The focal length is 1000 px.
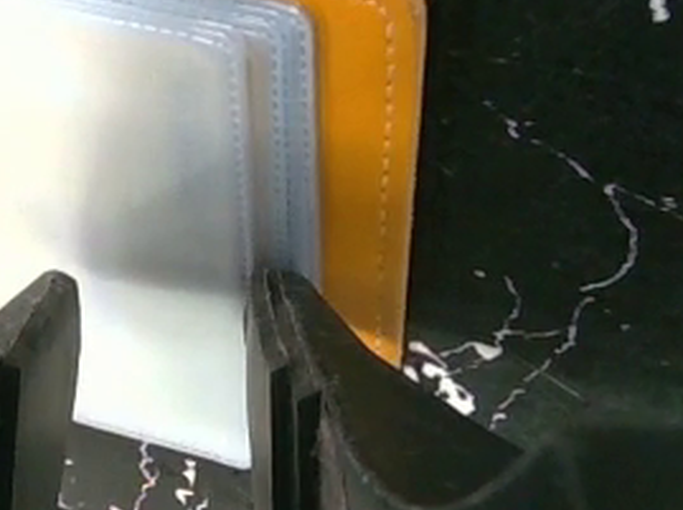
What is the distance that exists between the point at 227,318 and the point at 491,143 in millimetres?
53

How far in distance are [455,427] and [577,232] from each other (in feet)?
0.168

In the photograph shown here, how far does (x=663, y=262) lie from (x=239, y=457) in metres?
0.087

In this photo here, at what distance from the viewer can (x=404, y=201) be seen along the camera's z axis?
134 millimetres

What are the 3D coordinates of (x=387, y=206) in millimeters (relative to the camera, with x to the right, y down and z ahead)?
(6, -7, 136)

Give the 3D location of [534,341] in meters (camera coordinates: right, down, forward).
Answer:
(0.027, 0.012, 0.148)

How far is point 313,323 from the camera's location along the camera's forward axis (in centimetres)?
11.8

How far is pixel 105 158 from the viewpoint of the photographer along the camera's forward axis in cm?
14.3

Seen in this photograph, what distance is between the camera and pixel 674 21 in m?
0.109

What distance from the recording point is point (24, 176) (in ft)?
0.497

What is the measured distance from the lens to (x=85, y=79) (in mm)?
134

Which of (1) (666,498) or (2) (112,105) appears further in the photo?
(2) (112,105)

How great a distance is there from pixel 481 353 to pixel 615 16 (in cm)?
5.9

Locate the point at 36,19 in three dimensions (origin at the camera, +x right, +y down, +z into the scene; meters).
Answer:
(-0.041, -0.032, 0.129)

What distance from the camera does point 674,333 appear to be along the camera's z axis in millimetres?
137

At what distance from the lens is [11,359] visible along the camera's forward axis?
0.101 metres

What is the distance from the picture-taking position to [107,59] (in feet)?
0.427

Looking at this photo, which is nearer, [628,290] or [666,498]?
[666,498]

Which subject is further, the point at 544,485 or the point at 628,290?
the point at 628,290

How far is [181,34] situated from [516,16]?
41mm

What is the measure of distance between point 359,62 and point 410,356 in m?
0.056
